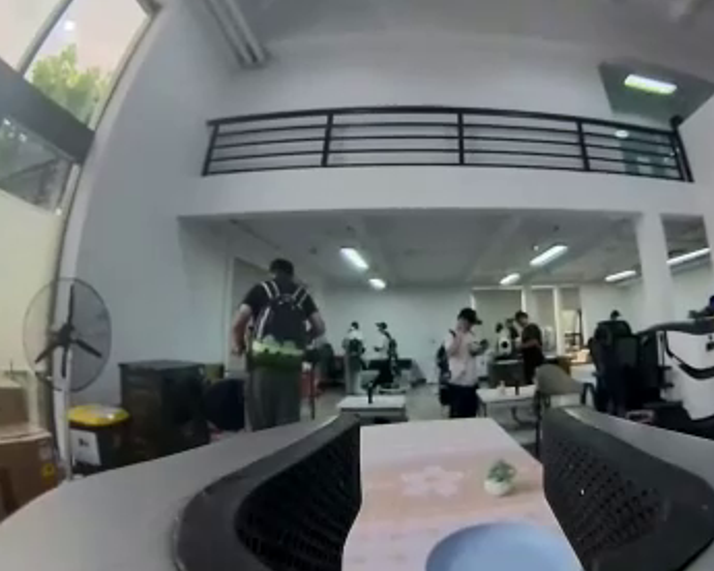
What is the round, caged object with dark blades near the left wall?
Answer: A large fan
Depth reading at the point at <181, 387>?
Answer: 2.63 metres
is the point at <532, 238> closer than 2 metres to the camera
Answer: no
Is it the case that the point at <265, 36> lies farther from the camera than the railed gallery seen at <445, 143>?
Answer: yes
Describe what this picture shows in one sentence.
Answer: A wide-angle view from a gripper shows a large white room with several people standing among tables and equipment, beneath an upper level with a black railing.
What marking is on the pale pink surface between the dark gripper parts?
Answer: It has a white flower shape on it.
